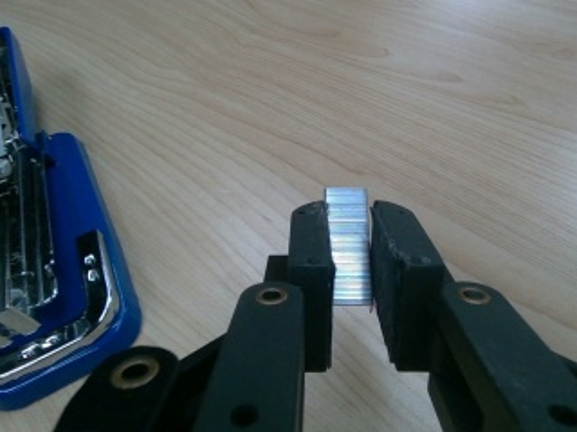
depth reading for pixel (348, 177): 19 cm
pixel (155, 297)-pixel (357, 175) closer to camera: Pixel (155, 297)
pixel (145, 314) distance from lens: 16 cm
